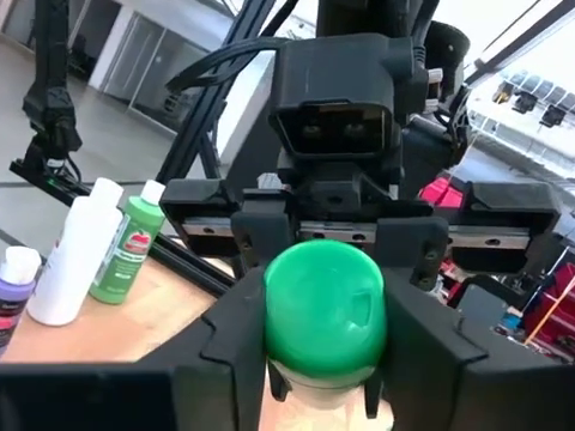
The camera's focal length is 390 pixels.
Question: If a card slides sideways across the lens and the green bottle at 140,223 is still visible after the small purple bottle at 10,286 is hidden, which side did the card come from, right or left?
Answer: left

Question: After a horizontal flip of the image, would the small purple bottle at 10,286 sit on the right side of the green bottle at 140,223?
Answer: yes

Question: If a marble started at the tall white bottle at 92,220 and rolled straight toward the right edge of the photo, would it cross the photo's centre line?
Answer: yes

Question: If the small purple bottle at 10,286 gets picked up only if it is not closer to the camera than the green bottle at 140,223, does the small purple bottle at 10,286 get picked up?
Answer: no

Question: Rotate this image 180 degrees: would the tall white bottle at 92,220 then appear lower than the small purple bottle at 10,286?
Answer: yes

